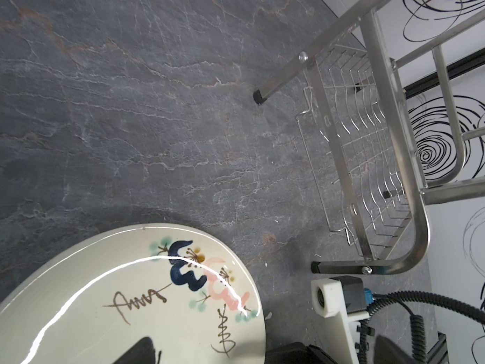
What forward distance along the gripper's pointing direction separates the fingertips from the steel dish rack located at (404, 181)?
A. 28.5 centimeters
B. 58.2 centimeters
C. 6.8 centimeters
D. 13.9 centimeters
D
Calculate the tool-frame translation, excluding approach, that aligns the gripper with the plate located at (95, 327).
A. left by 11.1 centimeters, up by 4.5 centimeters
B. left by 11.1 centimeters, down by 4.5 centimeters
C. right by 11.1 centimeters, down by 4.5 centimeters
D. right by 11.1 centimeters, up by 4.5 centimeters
B
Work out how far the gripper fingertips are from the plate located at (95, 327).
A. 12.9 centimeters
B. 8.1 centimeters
A
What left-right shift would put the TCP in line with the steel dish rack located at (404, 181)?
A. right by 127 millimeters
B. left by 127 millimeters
A
